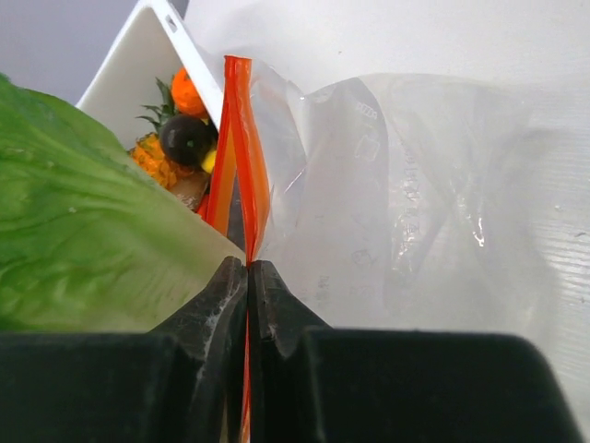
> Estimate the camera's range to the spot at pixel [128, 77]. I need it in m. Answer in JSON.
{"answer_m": 0.533}
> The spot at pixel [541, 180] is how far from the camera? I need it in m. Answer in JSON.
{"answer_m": 0.321}
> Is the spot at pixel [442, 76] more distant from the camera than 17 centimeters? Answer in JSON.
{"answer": true}
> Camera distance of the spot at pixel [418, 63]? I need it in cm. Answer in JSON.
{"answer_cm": 40.0}
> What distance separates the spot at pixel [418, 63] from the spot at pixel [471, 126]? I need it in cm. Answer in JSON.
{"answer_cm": 8.9}
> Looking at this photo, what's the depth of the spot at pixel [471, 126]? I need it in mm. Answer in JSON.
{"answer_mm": 359}
